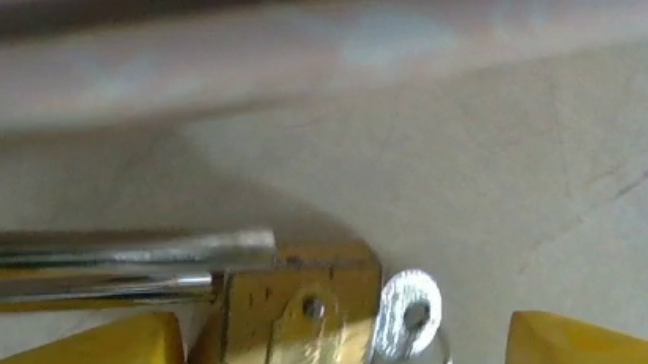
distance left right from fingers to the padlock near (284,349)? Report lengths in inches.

left by 0.3 in

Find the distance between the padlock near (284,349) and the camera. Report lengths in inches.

3.4 in

